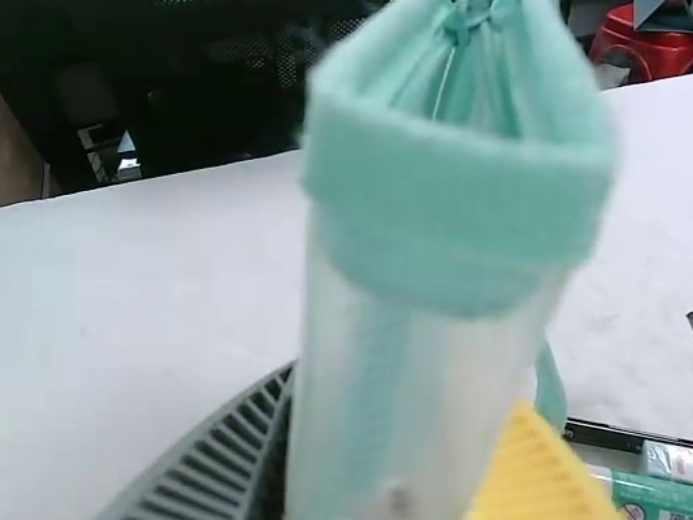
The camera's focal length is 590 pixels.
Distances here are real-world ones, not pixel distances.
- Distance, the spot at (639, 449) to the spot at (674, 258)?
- approximately 149 mm
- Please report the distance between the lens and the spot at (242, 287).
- approximately 376 mm
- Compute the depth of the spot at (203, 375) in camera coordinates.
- approximately 322 mm
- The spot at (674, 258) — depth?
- approximately 365 mm
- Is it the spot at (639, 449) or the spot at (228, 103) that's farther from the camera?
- the spot at (228, 103)
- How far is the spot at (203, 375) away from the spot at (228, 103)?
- approximately 375 mm
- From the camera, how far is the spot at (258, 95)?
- approximately 616 mm
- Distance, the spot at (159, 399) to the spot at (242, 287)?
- approximately 92 mm
